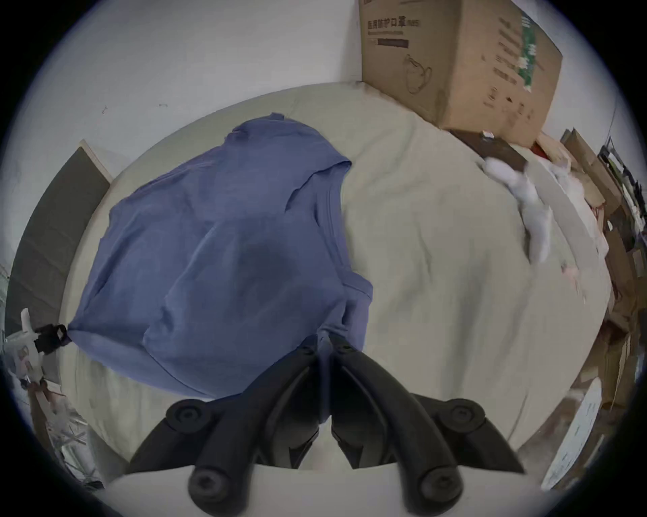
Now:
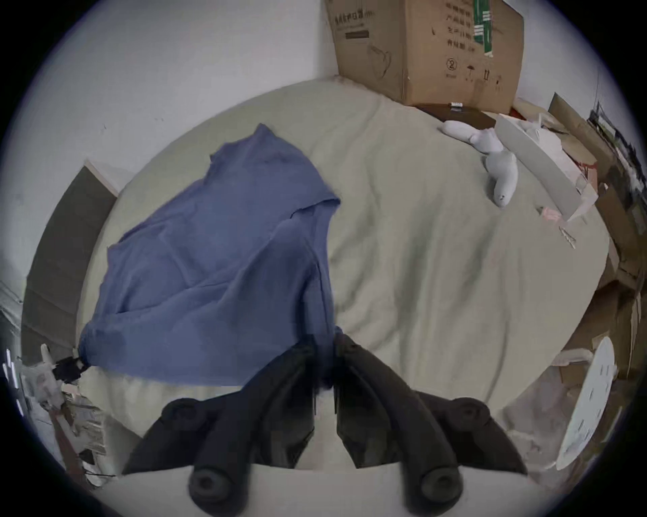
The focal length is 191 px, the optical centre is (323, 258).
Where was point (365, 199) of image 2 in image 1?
[413, 248]
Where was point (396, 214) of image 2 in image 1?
[446, 274]
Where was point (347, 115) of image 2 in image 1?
[381, 130]
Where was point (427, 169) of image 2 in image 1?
[474, 216]
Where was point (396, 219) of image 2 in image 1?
[446, 280]
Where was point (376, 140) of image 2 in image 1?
[418, 169]
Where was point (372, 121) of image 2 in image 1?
[410, 143]
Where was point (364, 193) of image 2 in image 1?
[410, 239]
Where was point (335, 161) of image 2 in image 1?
[373, 188]
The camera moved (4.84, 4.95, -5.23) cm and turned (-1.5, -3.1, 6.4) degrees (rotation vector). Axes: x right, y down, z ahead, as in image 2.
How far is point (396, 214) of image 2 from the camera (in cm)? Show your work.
Same point in image 1: (446, 274)
Lens distortion: too large to triangulate
Estimated depth ≈ 21.6 cm
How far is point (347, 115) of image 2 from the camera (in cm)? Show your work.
Same point in image 1: (381, 130)
Lens distortion: too large to triangulate
Estimated depth ≈ 36.2 cm
